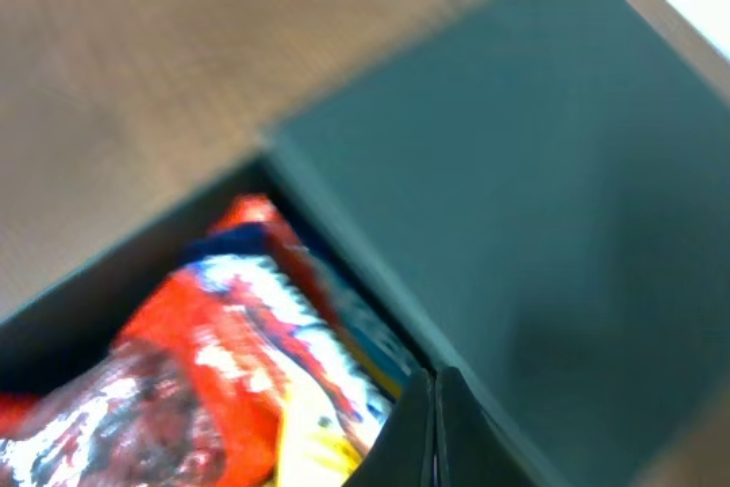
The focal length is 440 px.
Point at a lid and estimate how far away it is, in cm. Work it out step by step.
Pixel: (581, 232)
Endpoints: (419, 45), (716, 383)
Apparent span = √((716 − 419)² + (383 − 45)²) = 450 px
True span ≈ 18.7 cm
Distance from the camera = focal length × true span ÷ apparent span = 440 × 18.7 ÷ 450 = 18.3 cm
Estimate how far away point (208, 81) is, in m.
0.27
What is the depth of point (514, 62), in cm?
19.7
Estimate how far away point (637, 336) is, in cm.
17.3
